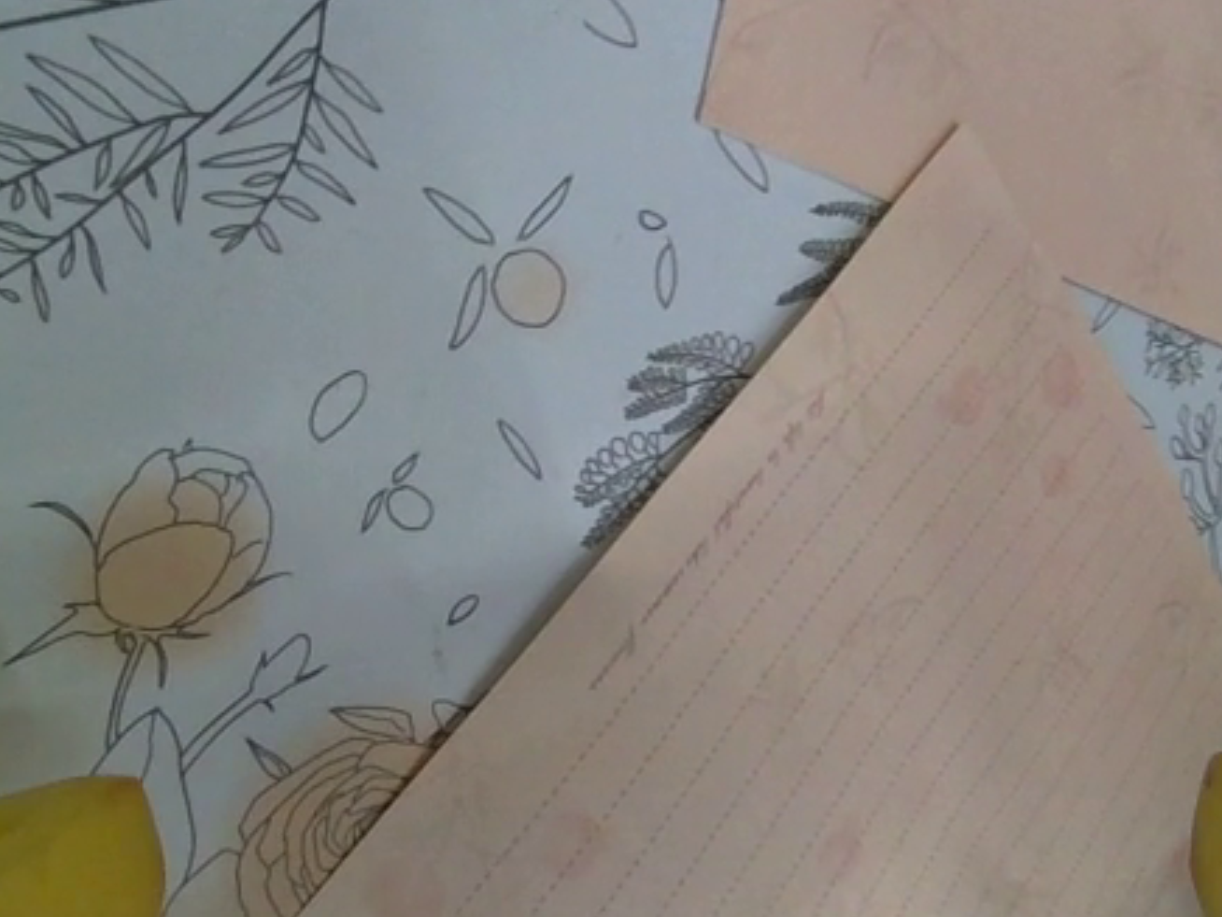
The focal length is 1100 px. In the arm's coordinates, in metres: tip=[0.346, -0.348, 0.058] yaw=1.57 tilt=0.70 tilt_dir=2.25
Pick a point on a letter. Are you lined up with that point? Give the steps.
Letter: at (861, 699)
Spot straight below the gripper: (483, 709)
Offset right in the picture ≈ 0.059 m
Offset up in the picture ≈ -0.009 m
Picture right, in the arm's axes = (cos(yaw), sin(yaw)) = (cos(1.57), sin(1.57)) = (0.001, 1.000)
Picture up, in the arm's axes = (-sin(yaw), cos(yaw)) = (-1.000, 0.001)
Move = offset right · picture right + offset up · picture up = 0.059 · (0.001, 1.000) + (-0.009) · (-1.000, 0.001) = (0.009, 0.059) m
Goal = tip + move = (0.346, -0.348) + (0.009, 0.059) = (0.355, -0.289) m
Length of the move = √(0.009² + 0.059²) = 0.060 m
Lined up (within 0.02 m)? 0.060 ≥ 0.02, so no
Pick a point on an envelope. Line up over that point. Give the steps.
Envelope: at (1086, 54)
Spot straight below the gripper: (483, 709)
Offset right in the picture ≈ 0.104 m
Offset up in the picture ≈ 0.088 m
Picture right, in the arm's axes = (cos(yaw), sin(yaw)) = (cos(1.57), sin(1.57)) = (0.001, 1.000)
Picture up, in the arm's axes = (-sin(yaw), cos(yaw)) = (-1.000, 0.001)
Move = offset right · picture right + offset up · picture up = 0.104 · (0.001, 1.000) + 0.088 · (-1.000, 0.001) = (-0.088, 0.104) m
Goal = tip + move = (0.346, -0.348) + (-0.088, 0.104) = (0.258, -0.244) m
Length of the move = √((-0.088)² + 0.104²) = 0.136 m
Lined up to begin with (within 0.02 m)? 0.136 ≥ 0.02, so no
